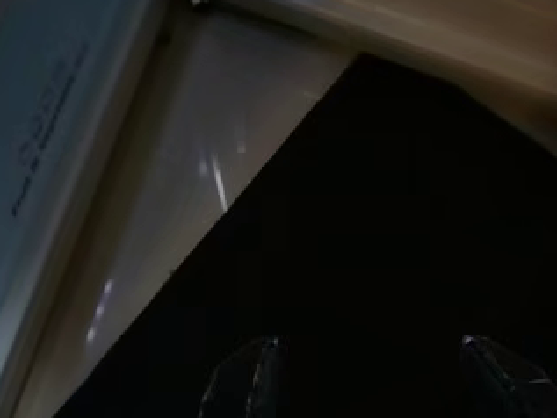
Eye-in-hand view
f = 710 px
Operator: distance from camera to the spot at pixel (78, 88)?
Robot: About 676 mm
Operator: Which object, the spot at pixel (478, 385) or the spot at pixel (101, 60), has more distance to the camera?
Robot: The spot at pixel (101, 60)
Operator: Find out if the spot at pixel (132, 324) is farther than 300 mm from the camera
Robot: Yes
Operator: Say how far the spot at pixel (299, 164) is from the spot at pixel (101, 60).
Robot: About 224 mm
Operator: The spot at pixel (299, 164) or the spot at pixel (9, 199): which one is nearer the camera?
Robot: The spot at pixel (9, 199)
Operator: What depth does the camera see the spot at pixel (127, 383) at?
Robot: About 670 mm
